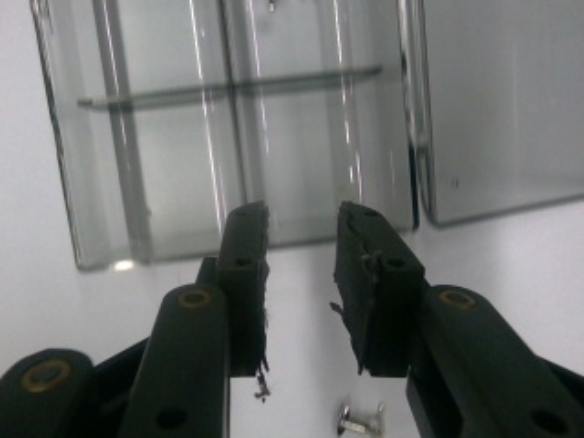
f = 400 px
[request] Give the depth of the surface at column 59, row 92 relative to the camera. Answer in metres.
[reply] 0.165 m
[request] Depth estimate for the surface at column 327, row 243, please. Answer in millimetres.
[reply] 187 mm
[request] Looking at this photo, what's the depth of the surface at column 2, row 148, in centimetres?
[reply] 16.5 cm
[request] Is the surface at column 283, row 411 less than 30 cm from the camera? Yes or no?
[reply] yes
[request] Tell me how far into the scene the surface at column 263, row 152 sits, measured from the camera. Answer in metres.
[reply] 0.178 m
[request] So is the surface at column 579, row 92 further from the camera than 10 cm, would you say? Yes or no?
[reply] yes
